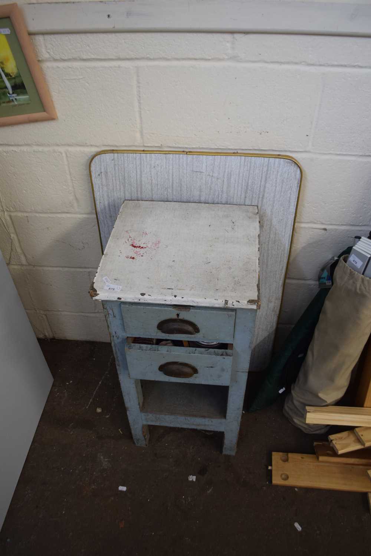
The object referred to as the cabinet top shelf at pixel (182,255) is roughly 0.41 m long.
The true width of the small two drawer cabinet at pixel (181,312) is 0.42 m.
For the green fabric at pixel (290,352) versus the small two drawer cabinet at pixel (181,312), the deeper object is the green fabric.
